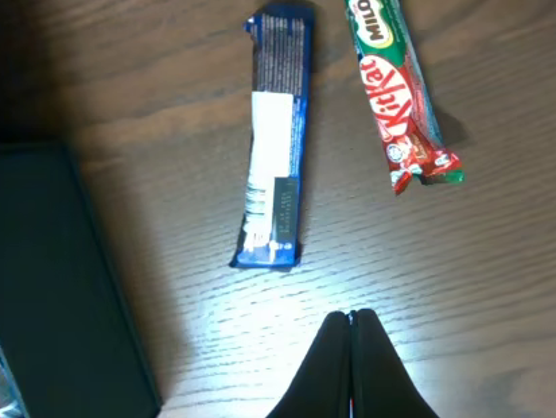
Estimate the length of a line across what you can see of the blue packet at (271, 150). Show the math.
Actual span ≈ 13.7 cm
Edges: (264, 266), (280, 4)
Span in pixels = sqrt((280 - 264)^2 + (266 - 4)^2) = 262 px
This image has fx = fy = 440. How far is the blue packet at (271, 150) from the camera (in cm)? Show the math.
Distance = focal length * actual span / span in pixels = 440 * 13.7 / 262 = 23.0 cm
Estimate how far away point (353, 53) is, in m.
0.231
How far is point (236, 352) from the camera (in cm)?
26.9
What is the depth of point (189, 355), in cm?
27.3
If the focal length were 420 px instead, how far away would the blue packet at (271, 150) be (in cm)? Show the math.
Distance = focal length * actual span / span in pixels = 420 * 13.7 / 262 = 22.0 cm
